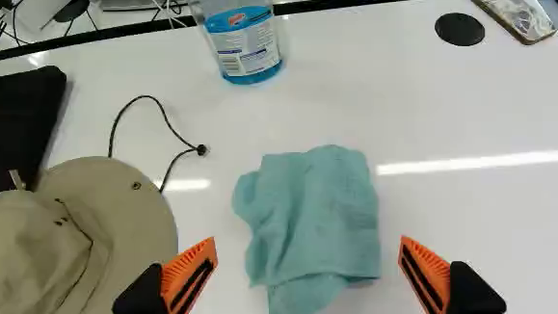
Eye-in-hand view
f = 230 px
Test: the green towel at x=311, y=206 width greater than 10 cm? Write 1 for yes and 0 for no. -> 1
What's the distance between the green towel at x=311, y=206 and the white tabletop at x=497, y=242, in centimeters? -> 24.5 cm
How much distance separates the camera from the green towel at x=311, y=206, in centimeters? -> 27.8 cm
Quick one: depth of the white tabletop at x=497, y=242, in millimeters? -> 293 mm
